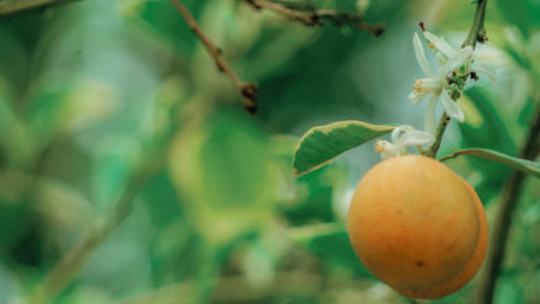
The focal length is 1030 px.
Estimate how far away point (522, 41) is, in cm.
60.6
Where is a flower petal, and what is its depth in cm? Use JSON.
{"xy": [422, 57], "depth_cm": 41.7}
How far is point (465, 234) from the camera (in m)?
0.404
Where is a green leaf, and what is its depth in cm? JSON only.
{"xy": [525, 168], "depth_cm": 39.1}
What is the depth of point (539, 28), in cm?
59.7
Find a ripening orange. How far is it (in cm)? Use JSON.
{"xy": [418, 226], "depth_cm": 39.9}
